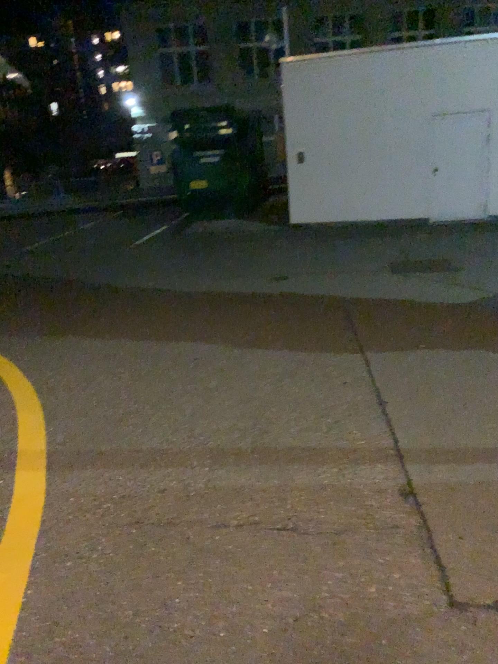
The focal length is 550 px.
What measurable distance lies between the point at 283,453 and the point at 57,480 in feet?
3.83

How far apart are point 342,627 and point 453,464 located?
1.15 metres

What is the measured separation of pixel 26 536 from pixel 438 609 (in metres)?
1.68

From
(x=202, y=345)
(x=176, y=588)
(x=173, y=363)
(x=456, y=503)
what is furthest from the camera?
(x=202, y=345)

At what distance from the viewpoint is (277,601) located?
187 centimetres

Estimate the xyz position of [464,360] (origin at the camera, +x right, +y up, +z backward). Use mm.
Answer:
(1565, -259, -3973)

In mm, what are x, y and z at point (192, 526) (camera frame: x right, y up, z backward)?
(-237, -855, -2328)

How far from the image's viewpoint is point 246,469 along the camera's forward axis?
2.76m

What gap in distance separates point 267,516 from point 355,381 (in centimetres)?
163

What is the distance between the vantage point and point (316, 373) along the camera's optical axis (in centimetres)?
397

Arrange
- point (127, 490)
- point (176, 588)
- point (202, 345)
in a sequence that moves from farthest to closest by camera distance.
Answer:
point (202, 345) > point (127, 490) > point (176, 588)

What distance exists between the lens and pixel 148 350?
15.8 ft

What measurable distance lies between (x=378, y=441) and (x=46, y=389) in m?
2.50

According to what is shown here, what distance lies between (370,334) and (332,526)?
274 centimetres

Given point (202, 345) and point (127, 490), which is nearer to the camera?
point (127, 490)

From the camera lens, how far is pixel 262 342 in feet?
15.7

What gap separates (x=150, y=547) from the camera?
2.21 meters

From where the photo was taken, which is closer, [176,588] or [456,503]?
[176,588]

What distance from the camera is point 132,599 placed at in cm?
194

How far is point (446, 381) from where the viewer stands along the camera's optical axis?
3.63m

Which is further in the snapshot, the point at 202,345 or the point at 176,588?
the point at 202,345

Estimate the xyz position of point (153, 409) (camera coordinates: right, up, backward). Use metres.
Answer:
(-0.61, -0.55, -3.56)

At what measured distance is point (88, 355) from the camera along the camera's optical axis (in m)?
4.82
